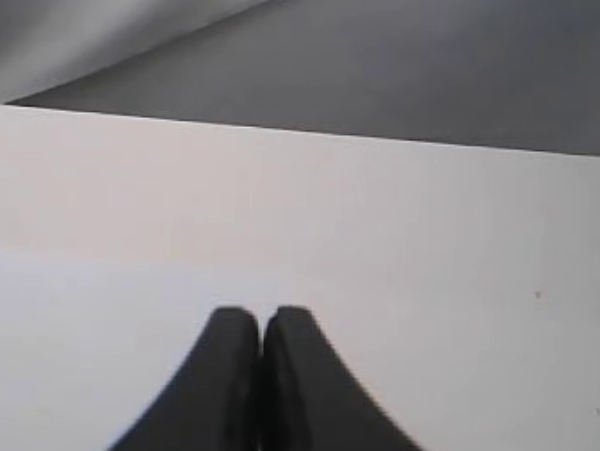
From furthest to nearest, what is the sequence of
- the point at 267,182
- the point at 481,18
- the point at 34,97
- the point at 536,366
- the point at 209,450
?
the point at 34,97, the point at 481,18, the point at 267,182, the point at 536,366, the point at 209,450

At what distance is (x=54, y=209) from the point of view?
594 millimetres

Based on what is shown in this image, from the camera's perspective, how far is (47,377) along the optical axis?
1.441ft

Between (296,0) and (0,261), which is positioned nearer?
(0,261)

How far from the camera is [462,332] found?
1.533 feet

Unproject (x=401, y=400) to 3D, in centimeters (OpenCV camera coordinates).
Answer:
(4.7, 8.2, 42.3)

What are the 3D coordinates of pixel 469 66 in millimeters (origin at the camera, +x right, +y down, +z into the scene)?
(173, -163, 904)

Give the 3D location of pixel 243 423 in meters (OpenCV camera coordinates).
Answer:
(-0.006, 0.019, 0.087)

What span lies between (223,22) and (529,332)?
0.586m

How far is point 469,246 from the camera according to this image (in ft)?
1.780

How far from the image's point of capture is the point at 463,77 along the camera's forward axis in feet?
2.991

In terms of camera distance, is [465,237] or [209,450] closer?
[209,450]

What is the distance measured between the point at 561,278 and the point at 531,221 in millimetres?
65

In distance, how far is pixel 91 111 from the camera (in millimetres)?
1047

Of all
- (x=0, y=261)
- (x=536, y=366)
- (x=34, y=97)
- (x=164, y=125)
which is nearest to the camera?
(x=536, y=366)

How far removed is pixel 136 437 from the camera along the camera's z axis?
82 mm

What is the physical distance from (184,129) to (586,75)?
41.3 cm

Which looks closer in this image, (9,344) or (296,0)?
(9,344)

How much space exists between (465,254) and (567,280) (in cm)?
5.9

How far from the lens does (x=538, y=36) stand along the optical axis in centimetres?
86.7

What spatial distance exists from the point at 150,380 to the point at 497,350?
175 millimetres

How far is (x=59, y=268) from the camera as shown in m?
0.528

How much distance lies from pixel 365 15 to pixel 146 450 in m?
0.859
